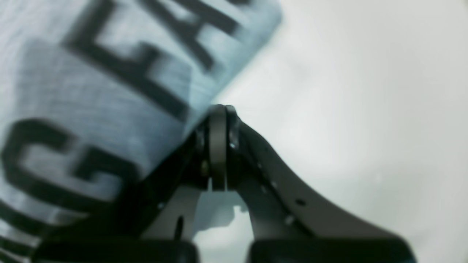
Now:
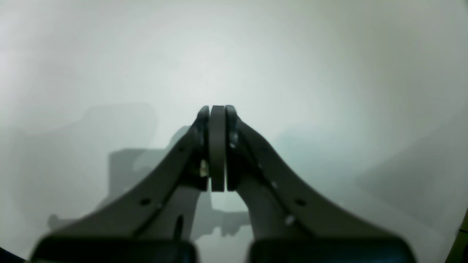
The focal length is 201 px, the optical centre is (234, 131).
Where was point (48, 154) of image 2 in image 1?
out of view
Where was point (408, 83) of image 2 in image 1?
out of view
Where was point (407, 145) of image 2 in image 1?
out of view
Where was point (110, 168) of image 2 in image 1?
out of view
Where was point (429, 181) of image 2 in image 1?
out of view
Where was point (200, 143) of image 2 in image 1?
on the gripper
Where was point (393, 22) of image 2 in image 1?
out of view
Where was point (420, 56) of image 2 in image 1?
out of view
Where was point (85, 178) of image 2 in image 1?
out of view
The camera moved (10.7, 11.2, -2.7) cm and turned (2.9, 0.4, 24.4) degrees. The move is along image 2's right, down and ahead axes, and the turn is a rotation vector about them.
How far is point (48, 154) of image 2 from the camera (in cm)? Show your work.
Same point in image 1: out of view, so can't triangulate
Depth ≈ 14.1 cm
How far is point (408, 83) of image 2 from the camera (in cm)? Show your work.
Same point in image 1: out of view, so can't triangulate
Depth ≈ 22.1 cm
